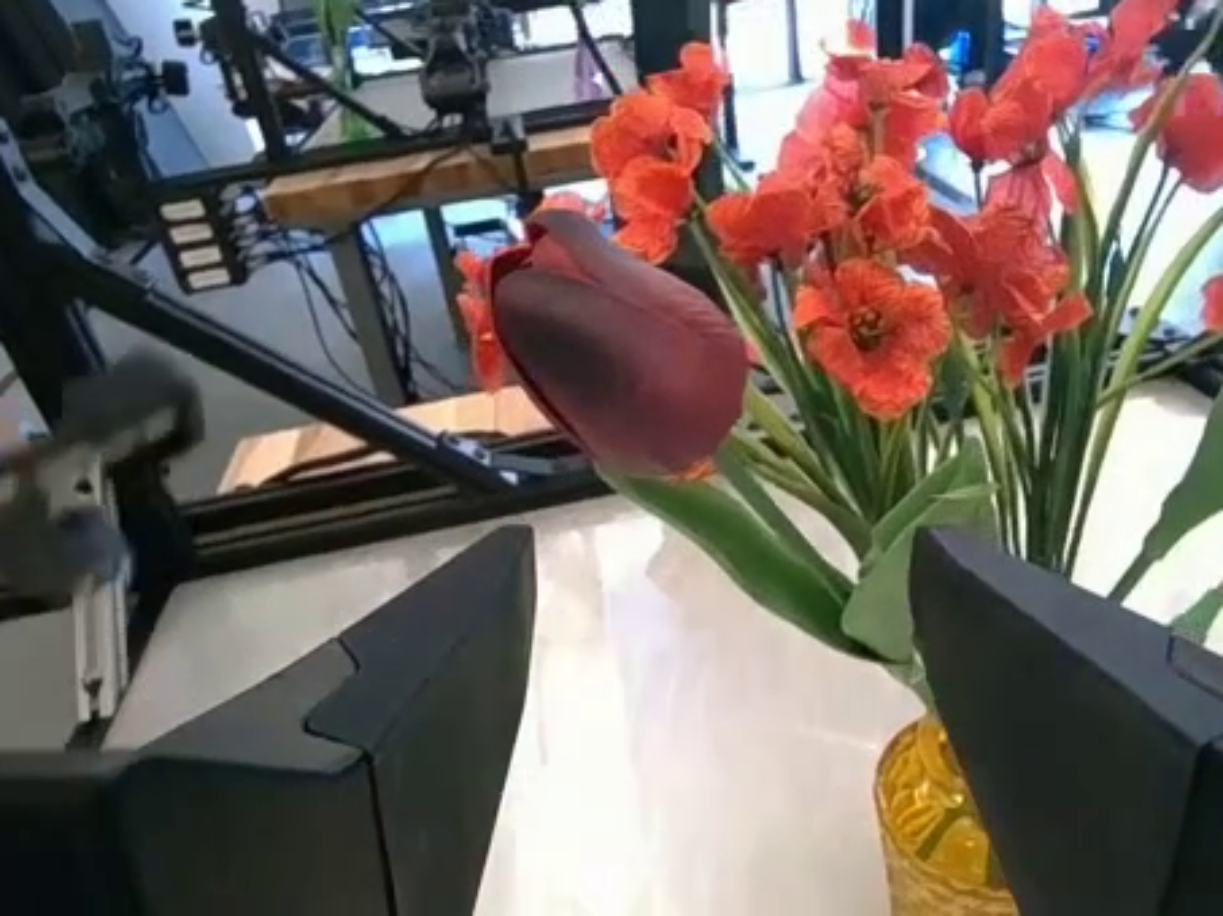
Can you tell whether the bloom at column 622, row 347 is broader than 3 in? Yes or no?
No
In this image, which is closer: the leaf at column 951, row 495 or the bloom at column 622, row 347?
The bloom
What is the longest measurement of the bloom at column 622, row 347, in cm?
4.4 cm
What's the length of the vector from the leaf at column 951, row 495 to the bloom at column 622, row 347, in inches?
3.4 in
